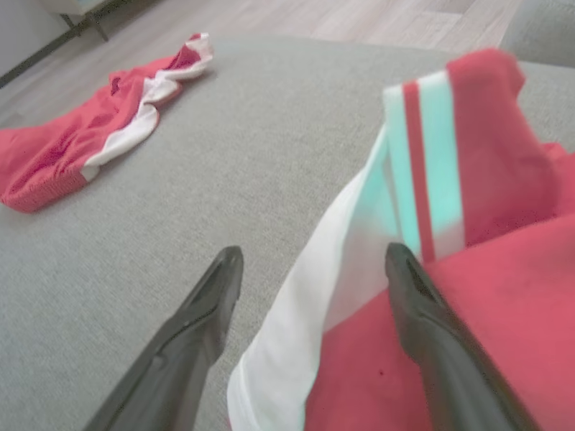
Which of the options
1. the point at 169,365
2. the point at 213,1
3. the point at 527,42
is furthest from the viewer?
the point at 213,1

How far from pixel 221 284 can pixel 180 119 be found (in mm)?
300

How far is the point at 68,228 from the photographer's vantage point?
0.304 m

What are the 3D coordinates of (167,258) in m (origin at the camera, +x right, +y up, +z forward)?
(-0.080, -0.029, 0.241)

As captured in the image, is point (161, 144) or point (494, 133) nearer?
point (494, 133)

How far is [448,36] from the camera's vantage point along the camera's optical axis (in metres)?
0.966

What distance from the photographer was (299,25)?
4.142 feet

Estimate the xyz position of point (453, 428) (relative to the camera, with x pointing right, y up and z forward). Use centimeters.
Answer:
(2.9, -3.8, 5.9)

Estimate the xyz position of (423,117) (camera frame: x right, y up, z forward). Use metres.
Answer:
(0.032, 0.023, 0.081)

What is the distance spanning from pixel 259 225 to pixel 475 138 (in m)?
0.163

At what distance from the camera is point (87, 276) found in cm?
26.1

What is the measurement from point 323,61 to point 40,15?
2082 mm

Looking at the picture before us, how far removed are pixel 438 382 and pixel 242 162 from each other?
0.762ft

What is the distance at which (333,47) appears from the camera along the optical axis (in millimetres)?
373

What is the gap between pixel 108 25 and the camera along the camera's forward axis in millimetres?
1876

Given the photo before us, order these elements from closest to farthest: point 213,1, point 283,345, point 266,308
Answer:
1. point 283,345
2. point 266,308
3. point 213,1

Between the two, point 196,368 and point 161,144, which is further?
point 161,144

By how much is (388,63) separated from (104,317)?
0.306 meters

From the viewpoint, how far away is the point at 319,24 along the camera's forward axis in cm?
122.3

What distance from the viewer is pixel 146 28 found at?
1.699 metres

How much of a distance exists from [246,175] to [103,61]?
1686 millimetres

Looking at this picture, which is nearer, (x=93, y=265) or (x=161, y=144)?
(x=93, y=265)

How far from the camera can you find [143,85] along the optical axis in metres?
0.367
